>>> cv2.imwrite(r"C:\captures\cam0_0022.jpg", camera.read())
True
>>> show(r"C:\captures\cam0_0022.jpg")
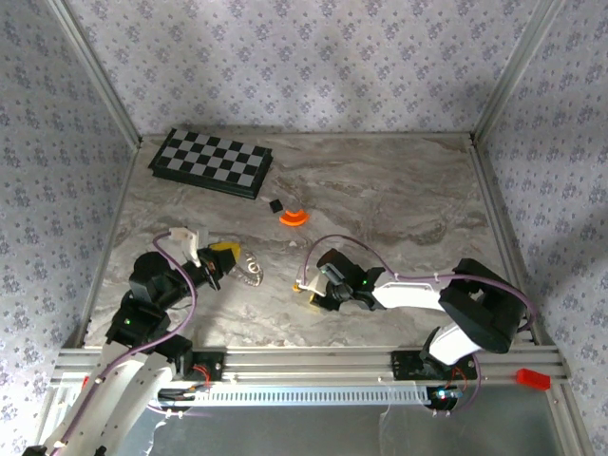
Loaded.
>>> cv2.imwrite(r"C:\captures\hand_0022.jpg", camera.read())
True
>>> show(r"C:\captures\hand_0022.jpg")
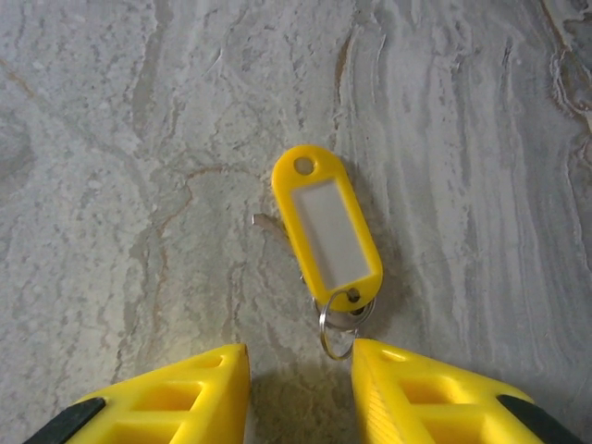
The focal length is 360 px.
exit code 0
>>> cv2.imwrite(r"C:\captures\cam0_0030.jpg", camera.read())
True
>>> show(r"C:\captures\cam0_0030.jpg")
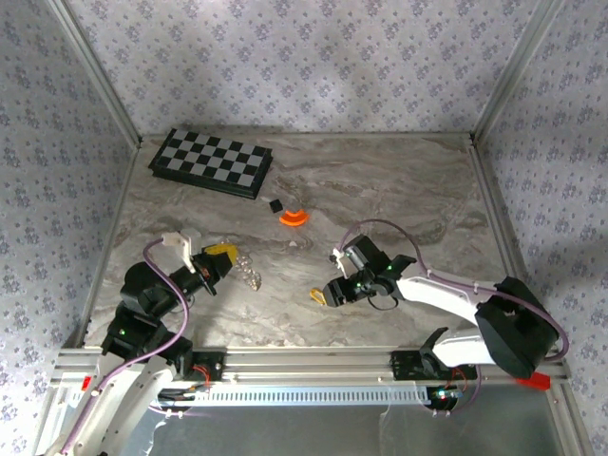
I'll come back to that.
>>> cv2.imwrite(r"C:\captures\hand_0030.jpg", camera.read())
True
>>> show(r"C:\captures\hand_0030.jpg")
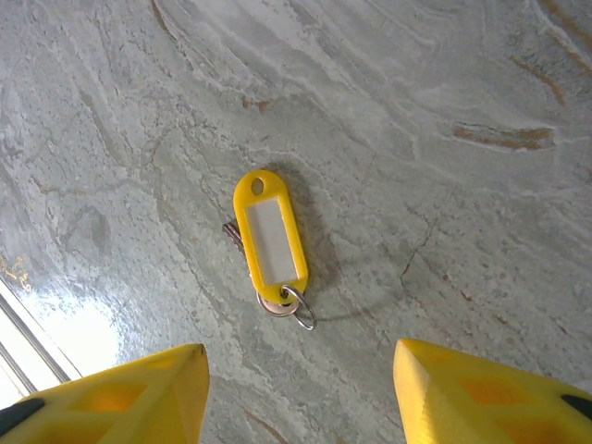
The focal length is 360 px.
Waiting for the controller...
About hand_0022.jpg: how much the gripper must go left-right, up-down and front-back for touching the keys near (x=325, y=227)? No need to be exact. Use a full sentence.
To touch the keys near (x=325, y=227), the robot must shift its gripper 1 cm to the right, 3 cm up and 2 cm forward.
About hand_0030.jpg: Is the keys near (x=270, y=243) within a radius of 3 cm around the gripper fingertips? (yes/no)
No.
